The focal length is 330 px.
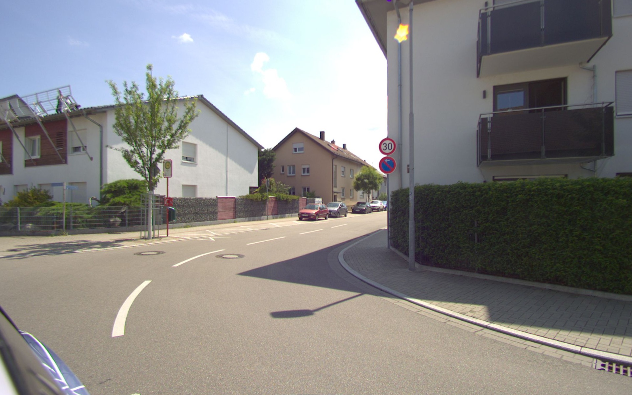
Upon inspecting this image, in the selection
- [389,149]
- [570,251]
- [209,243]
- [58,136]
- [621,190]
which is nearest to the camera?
[621,190]

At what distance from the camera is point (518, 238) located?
6342 millimetres

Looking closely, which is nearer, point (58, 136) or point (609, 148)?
point (609, 148)

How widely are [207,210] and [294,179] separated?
22.3 metres

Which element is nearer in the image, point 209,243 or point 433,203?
point 433,203

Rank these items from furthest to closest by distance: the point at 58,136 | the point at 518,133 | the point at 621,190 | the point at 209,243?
the point at 58,136, the point at 209,243, the point at 518,133, the point at 621,190

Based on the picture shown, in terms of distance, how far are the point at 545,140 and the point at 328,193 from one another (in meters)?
32.2

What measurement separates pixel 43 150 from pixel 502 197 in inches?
955

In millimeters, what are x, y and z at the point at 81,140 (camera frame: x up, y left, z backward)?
(3081, 12971, -18584)

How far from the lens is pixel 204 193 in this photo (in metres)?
24.1

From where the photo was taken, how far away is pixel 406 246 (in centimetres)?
922

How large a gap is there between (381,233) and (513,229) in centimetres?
1132

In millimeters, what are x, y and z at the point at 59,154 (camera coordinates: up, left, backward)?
(2327, 14460, -18865)

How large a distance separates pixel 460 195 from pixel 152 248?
32.4 ft

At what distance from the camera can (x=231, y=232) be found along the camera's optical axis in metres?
17.2

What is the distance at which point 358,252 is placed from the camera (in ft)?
36.1

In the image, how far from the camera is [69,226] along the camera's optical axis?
50.3ft

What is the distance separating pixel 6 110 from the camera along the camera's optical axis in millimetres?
19551

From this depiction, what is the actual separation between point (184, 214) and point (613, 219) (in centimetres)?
1817

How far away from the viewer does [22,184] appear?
20924 mm

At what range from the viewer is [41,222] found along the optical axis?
49.7ft

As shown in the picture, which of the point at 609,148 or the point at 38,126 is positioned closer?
the point at 609,148

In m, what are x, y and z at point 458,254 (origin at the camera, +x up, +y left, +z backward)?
(-1.23, -3.22, -7.16)
